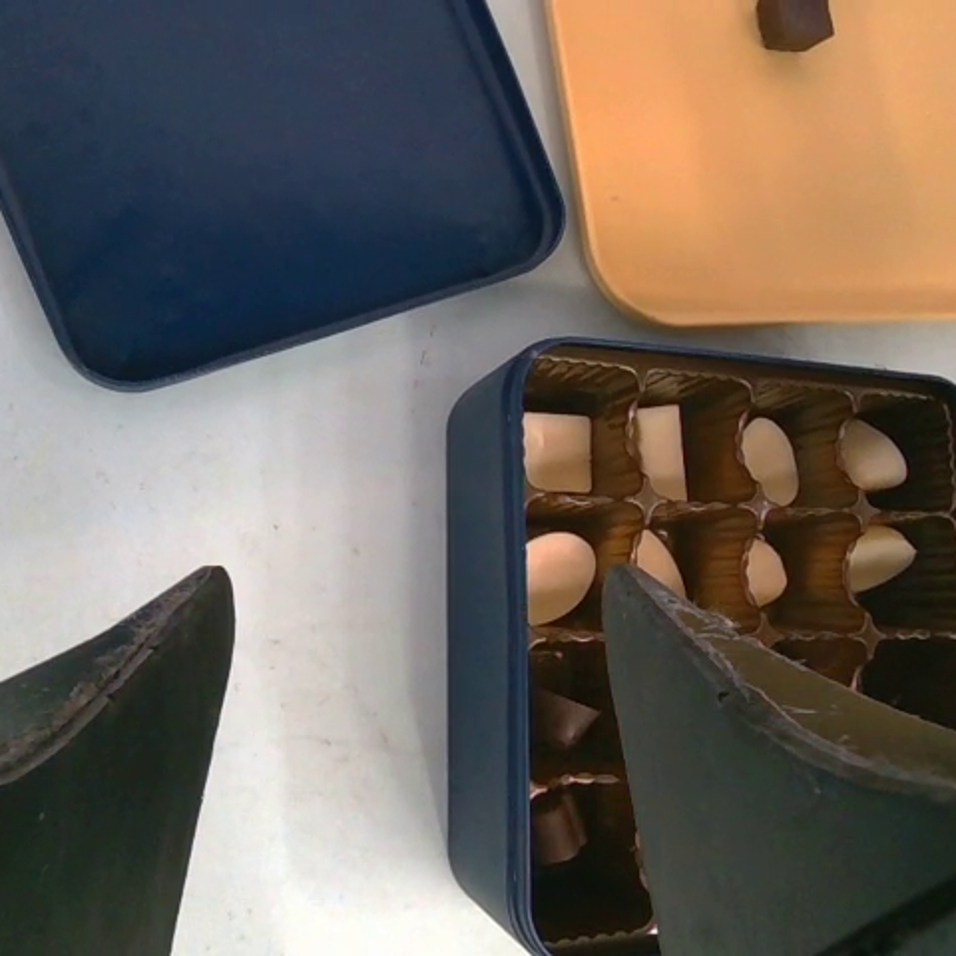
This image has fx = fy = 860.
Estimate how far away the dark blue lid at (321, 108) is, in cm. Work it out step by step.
Actual span ≈ 19.1 cm
Edges: (3, 204), (505, 54)
Span in pixels = √((505 − 3)² + (204 − 54)²) = 524 px
Distance = focal length × actual span ÷ span in pixels = 860 × 19.1 ÷ 524 = 31.3 cm
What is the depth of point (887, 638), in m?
0.31
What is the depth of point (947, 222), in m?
0.39
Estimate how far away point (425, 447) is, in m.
0.30
